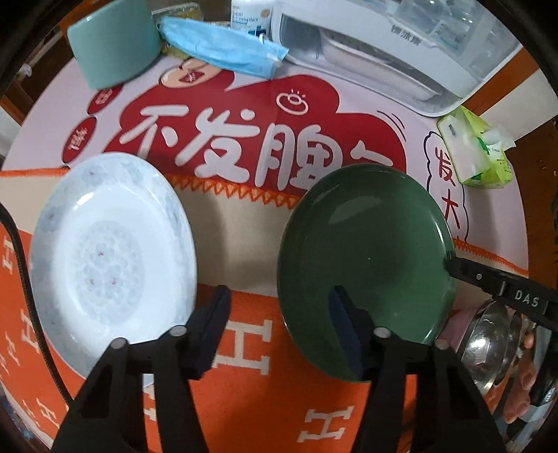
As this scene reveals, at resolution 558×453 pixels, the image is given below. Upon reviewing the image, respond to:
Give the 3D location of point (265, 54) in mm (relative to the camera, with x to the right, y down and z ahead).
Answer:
(-12, -179, 154)

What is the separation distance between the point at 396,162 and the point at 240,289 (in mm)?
192

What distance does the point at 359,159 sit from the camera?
18.2 cm

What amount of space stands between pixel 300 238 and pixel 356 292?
6.2cm

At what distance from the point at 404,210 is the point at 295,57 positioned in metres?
0.21

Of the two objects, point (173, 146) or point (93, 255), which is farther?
point (173, 146)

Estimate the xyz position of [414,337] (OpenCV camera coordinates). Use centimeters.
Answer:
(12.3, 9.1, 14.7)

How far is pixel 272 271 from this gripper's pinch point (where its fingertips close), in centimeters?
2.4

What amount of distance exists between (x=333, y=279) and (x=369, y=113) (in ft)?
0.61

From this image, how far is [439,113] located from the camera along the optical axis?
0.638 feet

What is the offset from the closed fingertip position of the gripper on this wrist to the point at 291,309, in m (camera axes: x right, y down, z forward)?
(0.009, 0.013, 0.004)

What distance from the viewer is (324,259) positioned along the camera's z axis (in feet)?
0.50

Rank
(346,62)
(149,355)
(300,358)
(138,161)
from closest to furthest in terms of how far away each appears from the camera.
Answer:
(149,355) < (138,161) < (300,358) < (346,62)

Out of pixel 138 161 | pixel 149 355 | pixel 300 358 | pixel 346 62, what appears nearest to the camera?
pixel 149 355

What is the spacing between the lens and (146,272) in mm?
132

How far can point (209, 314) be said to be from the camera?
88 mm

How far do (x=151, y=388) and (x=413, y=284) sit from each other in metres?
0.24

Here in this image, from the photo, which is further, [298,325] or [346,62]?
[346,62]

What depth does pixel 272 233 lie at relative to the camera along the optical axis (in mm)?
157

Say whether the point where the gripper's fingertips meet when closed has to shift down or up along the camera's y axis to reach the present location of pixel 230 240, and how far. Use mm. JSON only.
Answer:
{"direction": "up", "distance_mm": 32}

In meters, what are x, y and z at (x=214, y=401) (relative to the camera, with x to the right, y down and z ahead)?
(-0.050, 0.130, 0.127)

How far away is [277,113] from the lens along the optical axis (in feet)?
0.59

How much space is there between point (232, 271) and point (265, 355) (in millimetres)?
67

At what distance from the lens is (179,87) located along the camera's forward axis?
17.1cm

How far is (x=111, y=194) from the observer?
13.2 cm

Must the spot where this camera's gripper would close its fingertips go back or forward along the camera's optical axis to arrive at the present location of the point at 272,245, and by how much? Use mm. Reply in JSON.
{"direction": "forward", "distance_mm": 25}
